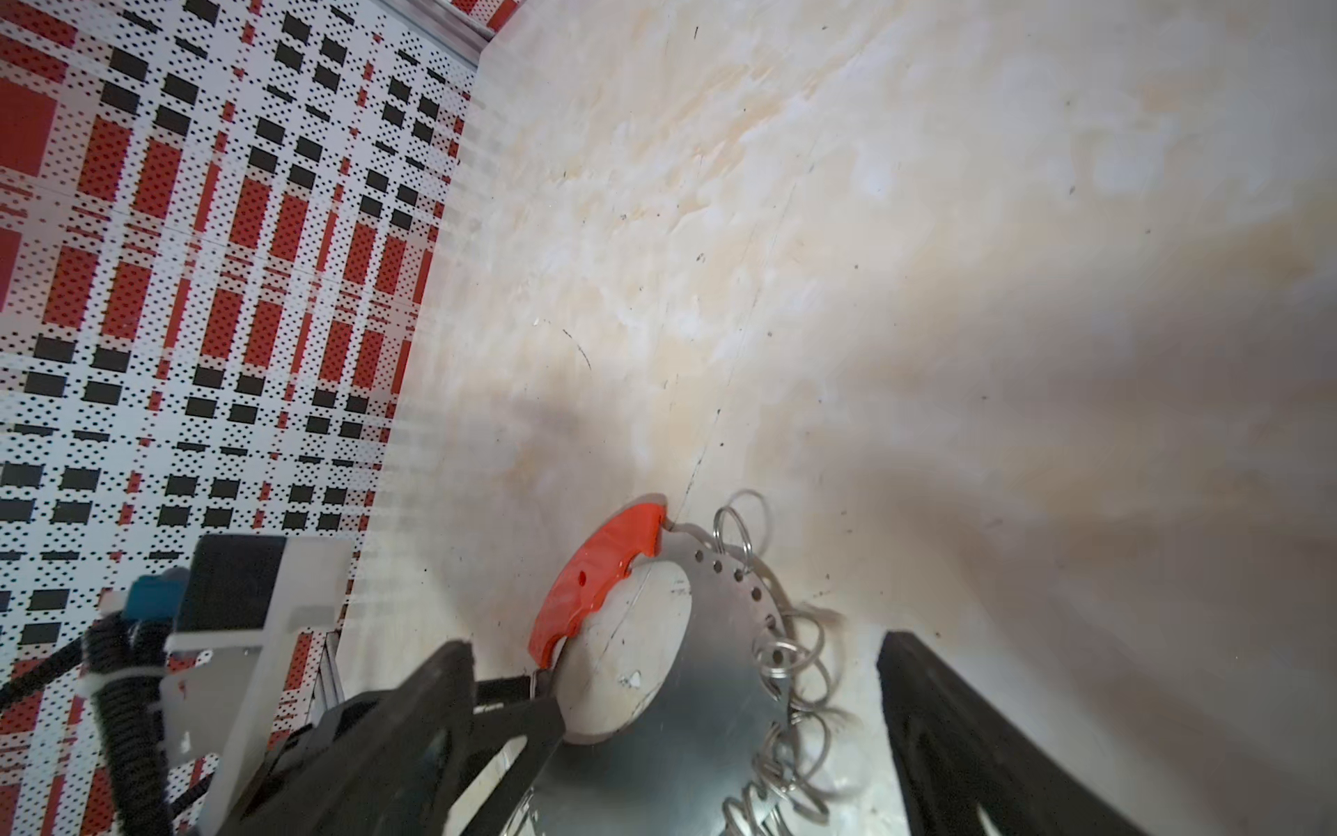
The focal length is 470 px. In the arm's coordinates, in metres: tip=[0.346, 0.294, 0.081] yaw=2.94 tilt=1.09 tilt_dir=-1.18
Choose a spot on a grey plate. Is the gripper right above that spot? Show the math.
Grey plate: at (652, 782)
Spot straight below the gripper: (836, 650)
Gap right in the image ≈ -0.083 m
Gap up in the image ≈ -0.048 m
Image right, in the arm's axes = (cos(yaw), sin(yaw)) = (cos(2.94), sin(2.94)) = (-0.980, 0.200)
Image up, in the arm's axes = (-sin(yaw), cos(yaw)) = (-0.200, -0.980)
Move = gap right · image right + gap up · image up = -0.083 · (-0.980, 0.200) + (-0.048) · (-0.200, -0.980) = (0.091, 0.030) m
Target = tip + move = (0.346, 0.294) + (0.091, 0.030) = (0.437, 0.324) m
Distance to move = √(0.091² + 0.030²) = 0.096 m
Lined up (within 0.02 m)? 0.096 ≥ 0.02, so no
